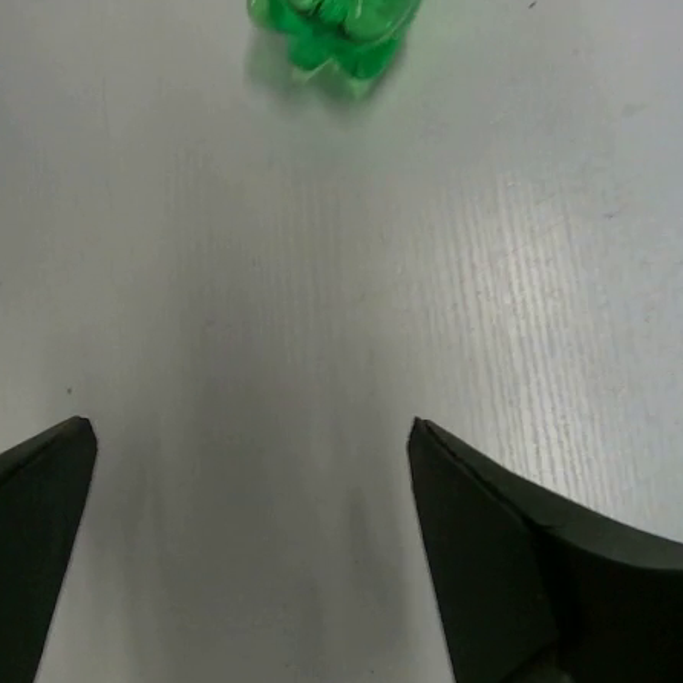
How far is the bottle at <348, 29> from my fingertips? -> The gap is 15.3 cm.
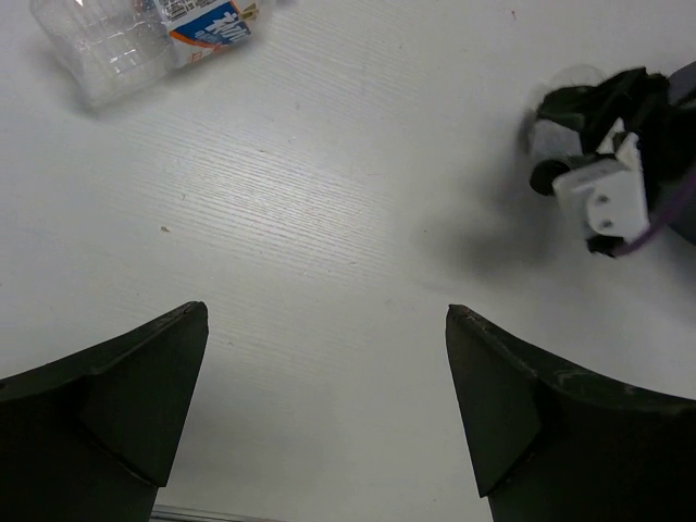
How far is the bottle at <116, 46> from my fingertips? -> The gap is 24.9 cm.
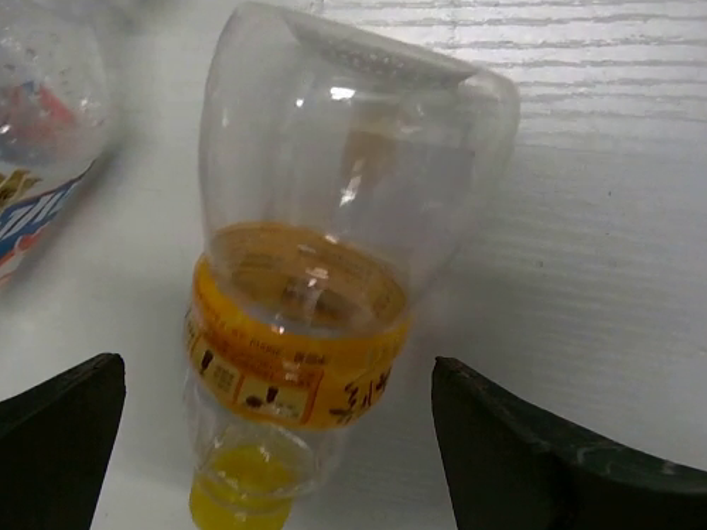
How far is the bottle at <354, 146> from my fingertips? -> The gap is 6.6 cm.
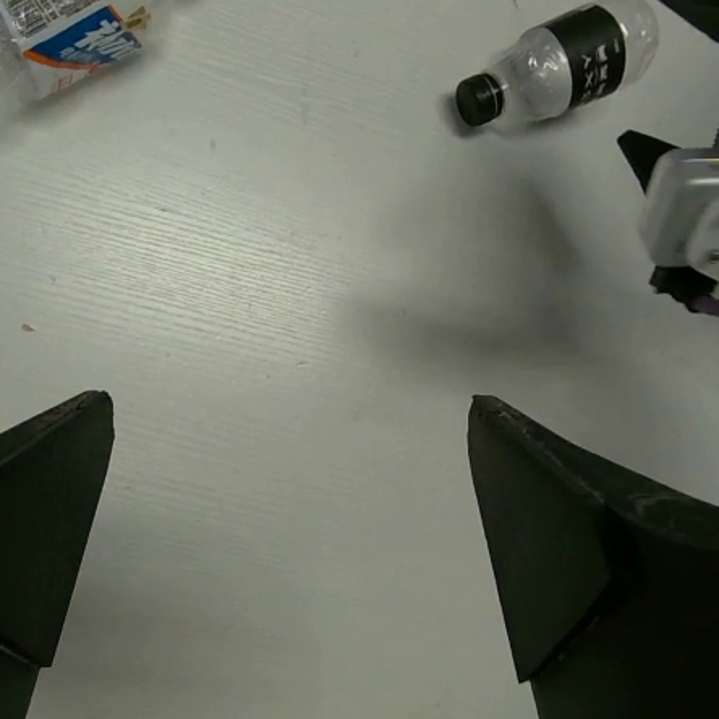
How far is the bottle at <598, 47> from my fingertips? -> The gap is 37.5 cm.
